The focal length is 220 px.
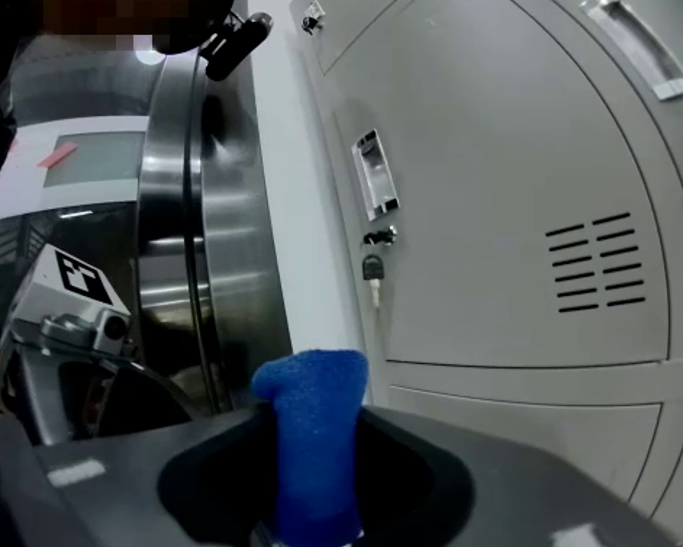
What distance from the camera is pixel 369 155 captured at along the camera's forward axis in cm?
25.2

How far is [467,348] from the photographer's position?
0.174m

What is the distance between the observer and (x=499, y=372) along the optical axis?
15.2 cm

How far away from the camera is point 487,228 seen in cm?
16.3

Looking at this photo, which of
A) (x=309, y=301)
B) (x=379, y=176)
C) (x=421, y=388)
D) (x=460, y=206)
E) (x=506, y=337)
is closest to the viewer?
(x=506, y=337)

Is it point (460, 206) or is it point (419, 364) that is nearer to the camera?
point (460, 206)

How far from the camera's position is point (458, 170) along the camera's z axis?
178mm

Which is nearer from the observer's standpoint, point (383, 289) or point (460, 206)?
point (460, 206)

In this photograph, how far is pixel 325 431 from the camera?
0.069 meters

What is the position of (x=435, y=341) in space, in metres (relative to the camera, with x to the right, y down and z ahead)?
(0.091, 0.063, 0.198)

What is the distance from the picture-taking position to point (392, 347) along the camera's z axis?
23.6cm

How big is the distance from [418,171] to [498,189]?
7.8 centimetres

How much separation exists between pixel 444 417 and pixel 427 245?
0.555 ft

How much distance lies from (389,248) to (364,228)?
44 millimetres

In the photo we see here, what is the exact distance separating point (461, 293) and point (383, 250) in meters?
0.096

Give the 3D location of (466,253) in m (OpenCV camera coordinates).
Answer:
(0.106, -0.019, 0.178)

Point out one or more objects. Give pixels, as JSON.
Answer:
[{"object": "blue nubbly cloth", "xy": [316, 447]}]

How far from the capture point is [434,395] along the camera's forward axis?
0.195m
